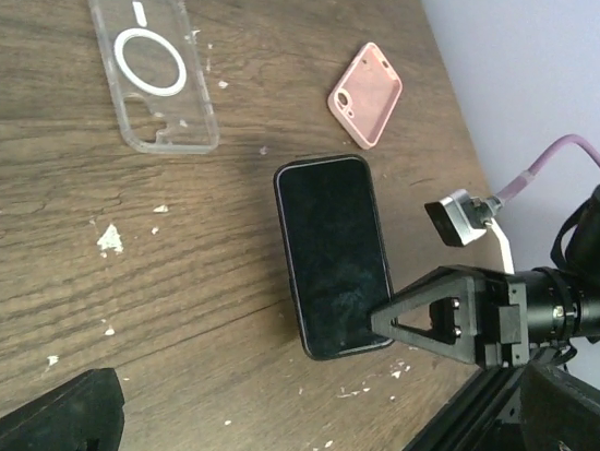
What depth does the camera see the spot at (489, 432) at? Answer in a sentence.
The depth of the spot at (489, 432) is 18.7 inches.
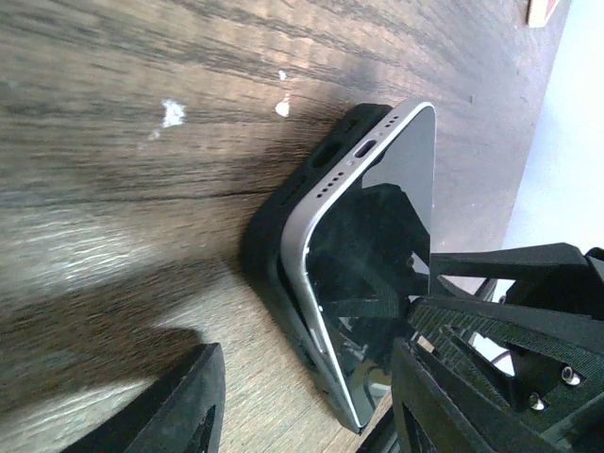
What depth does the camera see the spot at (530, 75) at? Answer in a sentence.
The depth of the spot at (530, 75) is 16.3 inches.
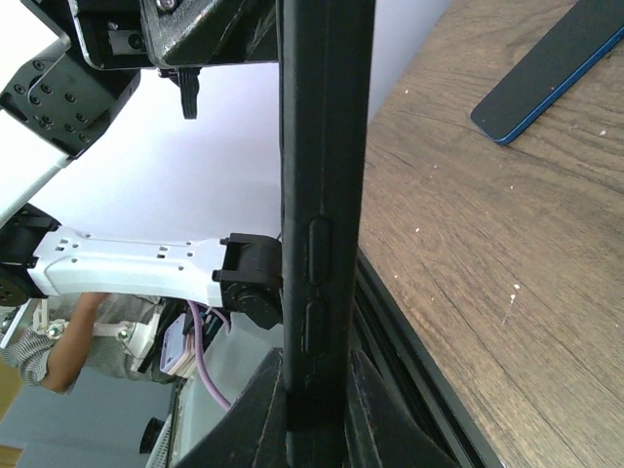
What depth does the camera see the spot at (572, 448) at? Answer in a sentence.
The depth of the spot at (572, 448) is 8.4 inches.
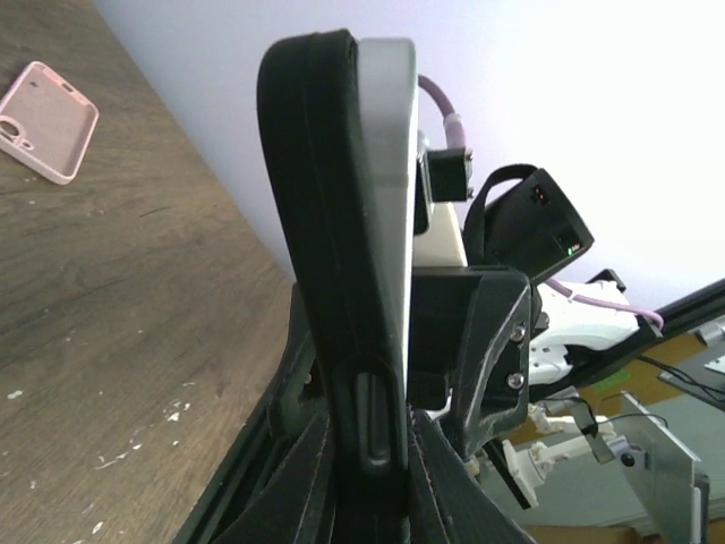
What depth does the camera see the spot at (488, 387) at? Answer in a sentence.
The depth of the spot at (488, 387) is 7.6 inches.
